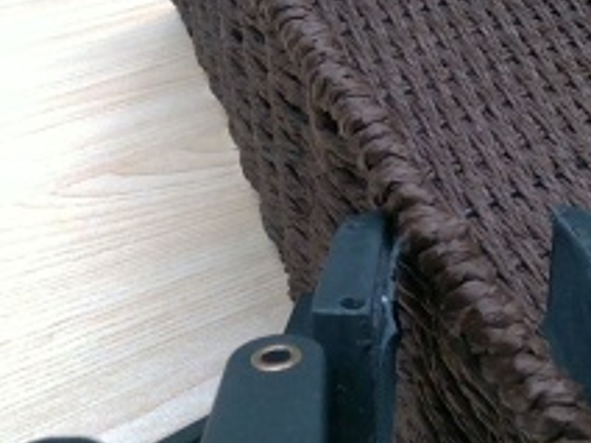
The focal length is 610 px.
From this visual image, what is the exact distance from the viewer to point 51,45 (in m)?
0.320

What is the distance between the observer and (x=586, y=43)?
0.976 ft

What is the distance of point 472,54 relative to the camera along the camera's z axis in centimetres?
29.4

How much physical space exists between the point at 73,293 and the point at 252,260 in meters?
0.062

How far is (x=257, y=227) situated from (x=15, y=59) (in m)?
0.158

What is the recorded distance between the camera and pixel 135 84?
0.299 metres

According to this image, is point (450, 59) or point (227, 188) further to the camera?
point (450, 59)

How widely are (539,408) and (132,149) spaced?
23.2 centimetres

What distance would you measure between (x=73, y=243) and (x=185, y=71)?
103 millimetres

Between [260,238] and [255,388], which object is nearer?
[255,388]

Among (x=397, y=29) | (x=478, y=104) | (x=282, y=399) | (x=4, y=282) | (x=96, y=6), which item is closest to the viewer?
(x=282, y=399)

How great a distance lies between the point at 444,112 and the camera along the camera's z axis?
268mm

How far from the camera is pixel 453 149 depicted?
25.5 cm

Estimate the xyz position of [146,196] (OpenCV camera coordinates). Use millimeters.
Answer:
(-58, -10, 257)

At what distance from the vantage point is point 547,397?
7.1cm

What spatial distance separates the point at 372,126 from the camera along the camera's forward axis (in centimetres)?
11.2

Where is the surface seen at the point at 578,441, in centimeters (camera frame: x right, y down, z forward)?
(3.4, 2.6, 6.7)

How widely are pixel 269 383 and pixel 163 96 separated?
0.243 metres

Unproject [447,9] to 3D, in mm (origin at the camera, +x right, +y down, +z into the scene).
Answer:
(81, -113, 315)

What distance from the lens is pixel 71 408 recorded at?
0.206 meters

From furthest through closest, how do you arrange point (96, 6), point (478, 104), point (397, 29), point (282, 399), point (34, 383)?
point (96, 6), point (397, 29), point (478, 104), point (34, 383), point (282, 399)

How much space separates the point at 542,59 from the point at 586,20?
4.6cm

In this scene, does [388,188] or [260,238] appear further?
[260,238]
